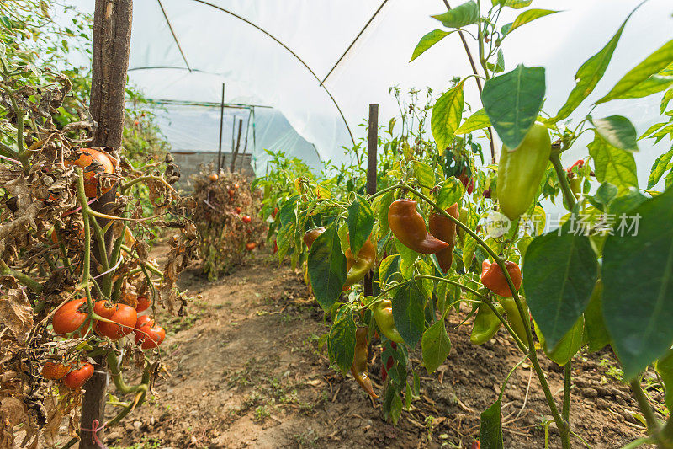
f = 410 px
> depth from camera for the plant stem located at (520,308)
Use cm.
58.5 centimetres.
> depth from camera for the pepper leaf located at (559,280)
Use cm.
36.4 centimetres.
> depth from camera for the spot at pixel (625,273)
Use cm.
30.5 centimetres.
